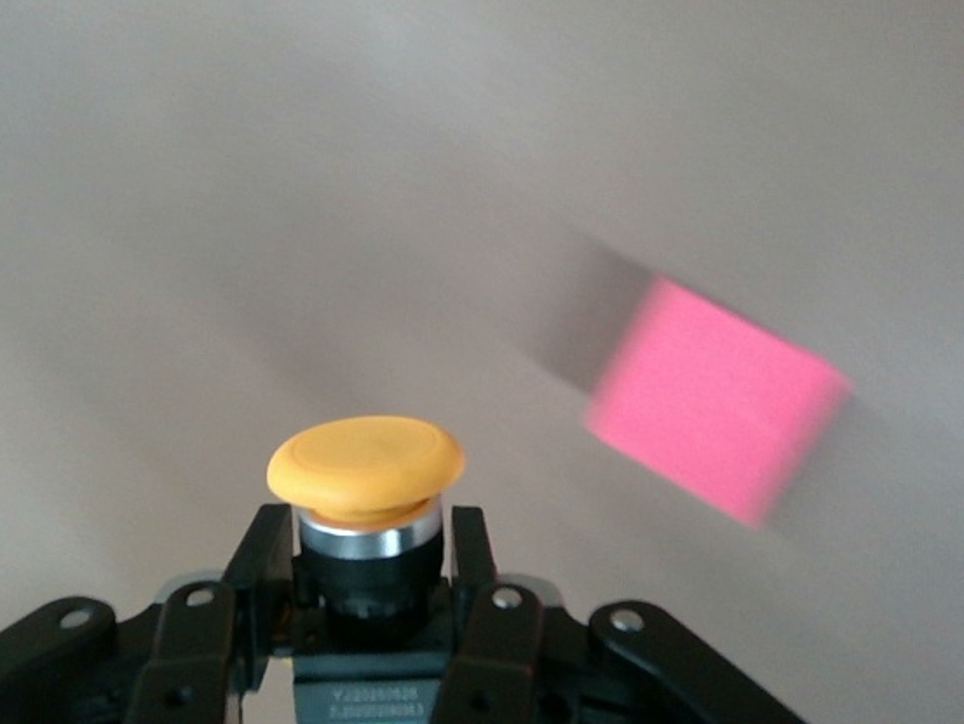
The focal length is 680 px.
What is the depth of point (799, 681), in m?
0.276
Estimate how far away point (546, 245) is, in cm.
29.5
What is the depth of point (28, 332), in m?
0.397
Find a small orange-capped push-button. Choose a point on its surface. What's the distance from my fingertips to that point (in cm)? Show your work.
Where the fingertips would meet: at (369, 568), depth ≈ 16.4 cm
Small orange-capped push-button: at (365, 471), depth ≈ 12.3 cm
Ahead = object depth - fingertip depth = 12.3 - 16.4 = -4.1 cm
Right of the fingertips ≈ 0.2 cm
Down from the fingertips ≈ -3.3 cm
Distance = √(ahead² + right² + down²) = √((-4.1)² + 0.2² + (-3.3)²) = 5.3 cm
